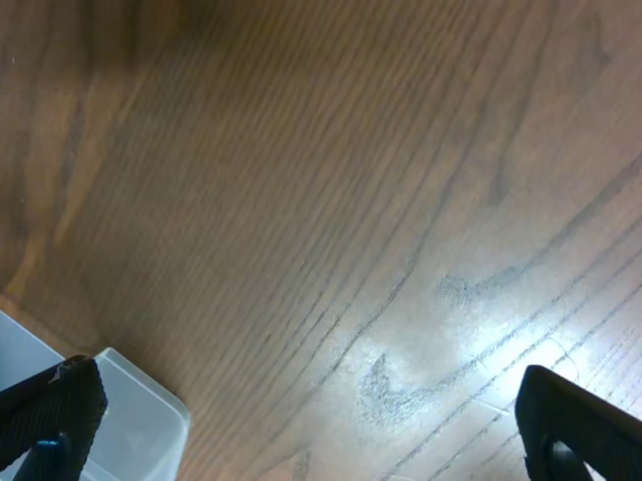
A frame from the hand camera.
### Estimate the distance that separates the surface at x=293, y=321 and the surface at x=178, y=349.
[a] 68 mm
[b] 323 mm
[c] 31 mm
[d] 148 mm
[a] 68 mm

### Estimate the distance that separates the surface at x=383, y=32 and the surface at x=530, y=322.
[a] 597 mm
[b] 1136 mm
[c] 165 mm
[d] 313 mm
[c] 165 mm

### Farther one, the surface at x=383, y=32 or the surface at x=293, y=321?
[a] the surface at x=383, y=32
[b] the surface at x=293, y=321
[b] the surface at x=293, y=321

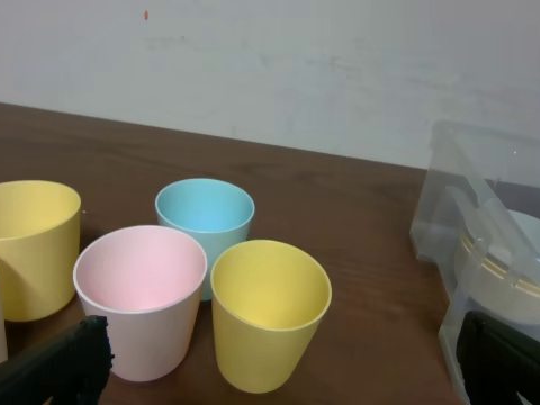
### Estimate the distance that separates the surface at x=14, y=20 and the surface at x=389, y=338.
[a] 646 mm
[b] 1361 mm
[a] 646 mm

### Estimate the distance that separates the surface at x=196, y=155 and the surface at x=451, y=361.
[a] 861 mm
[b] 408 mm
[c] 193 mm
[b] 408 mm

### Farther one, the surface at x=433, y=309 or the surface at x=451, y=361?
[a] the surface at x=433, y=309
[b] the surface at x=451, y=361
[a] the surface at x=433, y=309

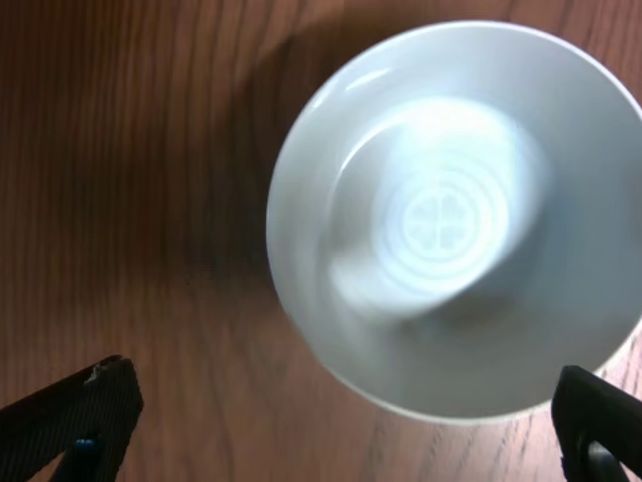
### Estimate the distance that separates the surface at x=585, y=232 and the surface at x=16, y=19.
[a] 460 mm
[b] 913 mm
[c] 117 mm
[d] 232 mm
[d] 232 mm

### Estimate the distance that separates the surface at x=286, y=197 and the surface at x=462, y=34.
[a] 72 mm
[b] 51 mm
[a] 72 mm

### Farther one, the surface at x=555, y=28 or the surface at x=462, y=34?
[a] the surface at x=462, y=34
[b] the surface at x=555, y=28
[b] the surface at x=555, y=28

